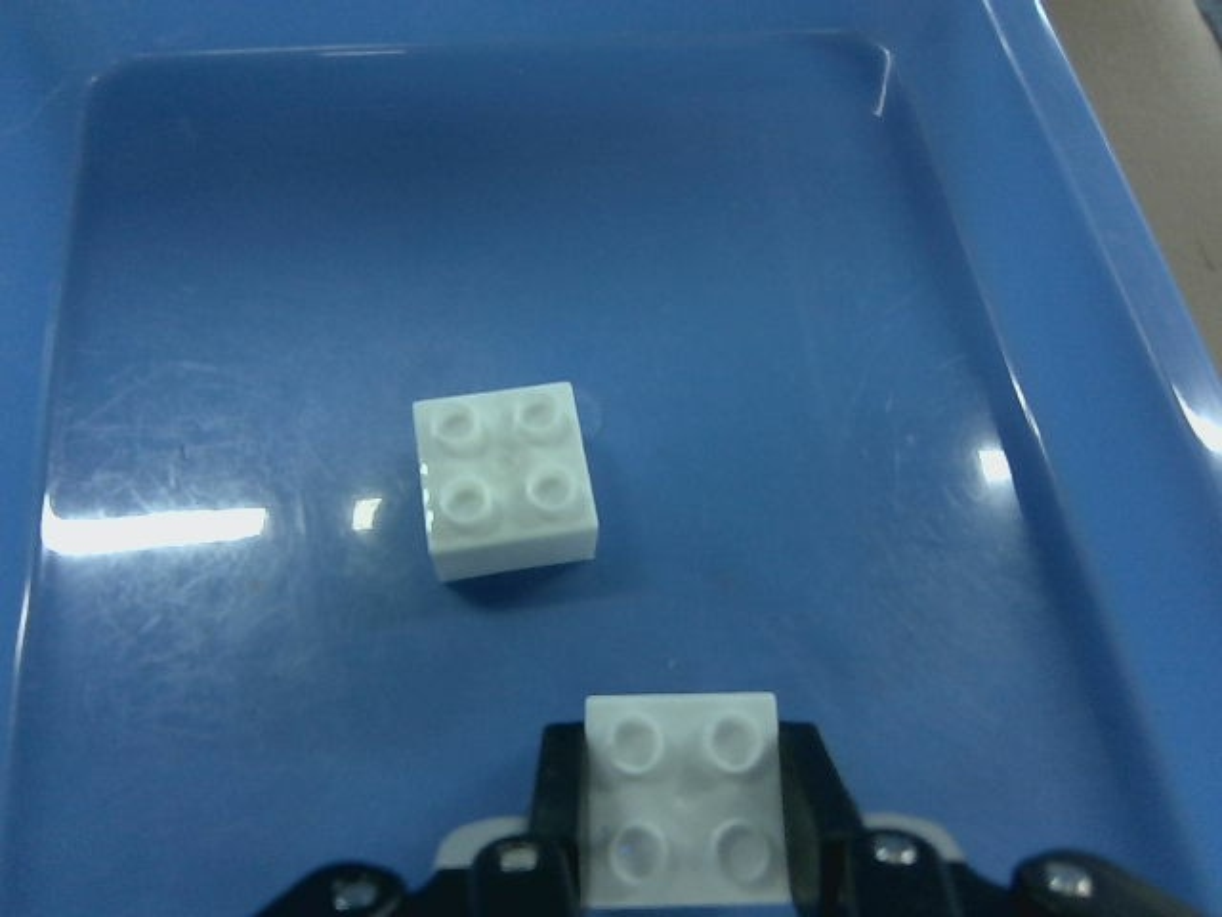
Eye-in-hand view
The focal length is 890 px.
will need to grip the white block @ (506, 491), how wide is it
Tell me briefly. Probably around 31 mm.
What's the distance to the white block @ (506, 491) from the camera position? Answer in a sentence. It's 168 mm away.
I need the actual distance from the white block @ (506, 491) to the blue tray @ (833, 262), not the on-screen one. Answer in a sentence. It comes to 108 mm.
